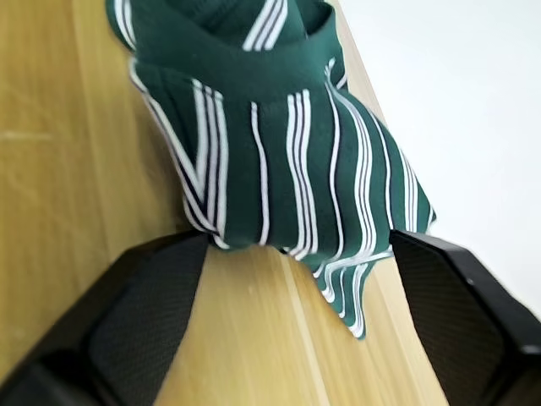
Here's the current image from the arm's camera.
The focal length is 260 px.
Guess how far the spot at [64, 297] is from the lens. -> Depth: 80mm.
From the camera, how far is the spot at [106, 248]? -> Approximately 89mm.
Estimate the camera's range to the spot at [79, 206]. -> About 87mm.
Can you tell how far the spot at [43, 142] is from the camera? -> Around 86mm.
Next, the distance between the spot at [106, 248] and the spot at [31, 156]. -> About 38mm, straight-line.
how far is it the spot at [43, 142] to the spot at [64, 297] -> Roughly 52mm in a straight line.
